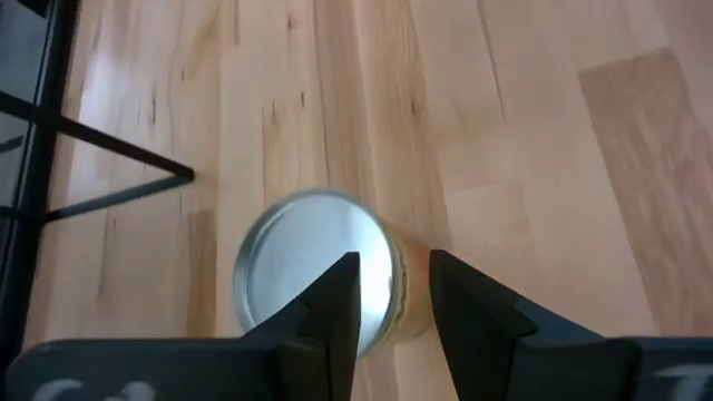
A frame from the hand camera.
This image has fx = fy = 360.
- How far forward until the jaws are level with the newly placed can near [318, 226] (meters)?
- The newly placed can near [318, 226]: 0.031 m.
- If the end effector should aim straight at the newly placed can near [318, 226], what in-plane move is needed (meters)?
- You'd go 0.026 m to the left and 0.000 m up.
